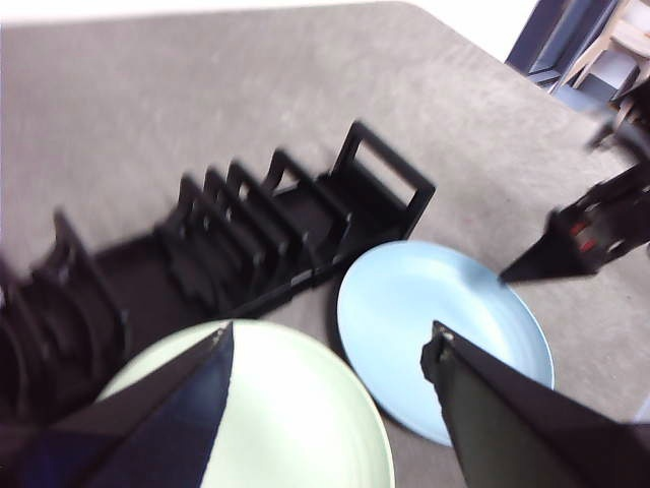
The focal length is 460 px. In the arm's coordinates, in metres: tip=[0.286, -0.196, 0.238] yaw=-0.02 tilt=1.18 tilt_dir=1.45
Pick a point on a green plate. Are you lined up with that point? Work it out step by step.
Green plate: pixel (275, 406)
Where the gripper would land, going straight down: below the picture
Error right in the picture ≈ 0.007 m
Error up in the picture ≈ 0.089 m
Picture right, in the arm's axes = (cos(yaw), sin(yaw)) = (cos(-0.02), sin(-0.02)) = (1.000, -0.020)
Picture up, in the arm's axes = (-sin(yaw), cos(yaw)) = (0.020, 1.000)
Move = error right * picture right + error up * picture up = 0.007 * (1.000, -0.020) + 0.089 * (0.020, 1.000) = (0.009, 0.089) m
New position = tip + move = (0.286, -0.196) + (0.009, 0.089) = (0.295, -0.107) m
Length of the move = sqrt(0.009^2 + 0.089^2) = 0.089 m
Lined up (within 0.02 m)? 0.089 >= 0.02, so no
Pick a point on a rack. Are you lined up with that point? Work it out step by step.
Rack: pixel (254, 233)
Where the gripper would land, going straight down: below the picture
Error right in the picture ≈ -0.029 m
Error up in the picture ≈ 0.195 m
Picture right, in the arm's axes = (cos(yaw), sin(yaw)) = (cos(-0.02), sin(-0.02)) = (1.000, -0.020)
Picture up, in the arm's axes = (-sin(yaw), cos(yaw)) = (0.020, 1.000)
Move = error right * picture right + error up * picture up = -0.029 * (1.000, -0.020) + 0.195 * (0.020, 1.000) = (-0.025, 0.196) m
New position = tip + move = (0.286, -0.196) + (-0.025, 0.196) = (0.261, 0.000) m
Length of the move = sqrt((-0.025)^2 + 0.196^2) = 0.198 m
Lined up (within 0.02 m)? 0.198 >= 0.02, so no
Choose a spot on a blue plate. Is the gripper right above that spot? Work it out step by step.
Blue plate: pixel (406, 315)
Where the gripper would land, going straight down: below the picture
Error right in the picture ≈ 0.122 m
Error up in the picture ≈ 0.190 m
Picture right, in the arm's axes = (cos(yaw), sin(yaw)) = (cos(-0.02), sin(-0.02)) = (1.000, -0.020)
Picture up, in the arm's axes = (-sin(yaw), cos(yaw)) = (0.020, 1.000)
Move = error right * picture right + error up * picture up = 0.122 * (1.000, -0.020) + 0.190 * (0.020, 1.000) = (0.126, 0.188) m
New position = tip + move = (0.286, -0.196) + (0.126, 0.188) = (0.412, -0.008) m
Length of the move = sqrt(0.126^2 + 0.188^2) = 0.226 m
Lined up (within 0.02 m)? 0.226 >= 0.02, so no
